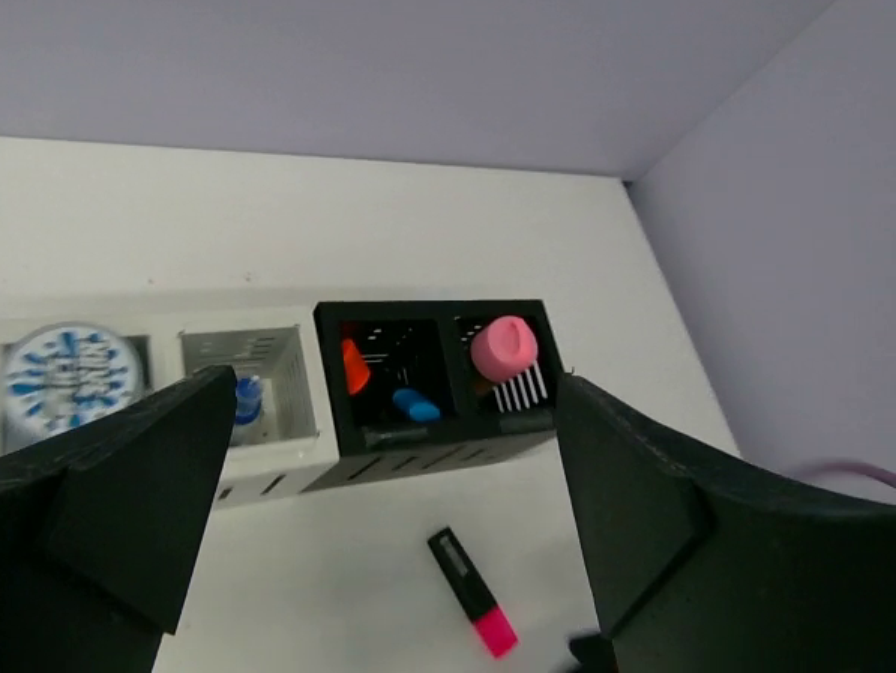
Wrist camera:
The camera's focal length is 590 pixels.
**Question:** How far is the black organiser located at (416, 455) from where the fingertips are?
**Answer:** 27.6 cm

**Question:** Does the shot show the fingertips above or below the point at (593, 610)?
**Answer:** above

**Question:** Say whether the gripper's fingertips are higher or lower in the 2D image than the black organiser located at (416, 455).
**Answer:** higher

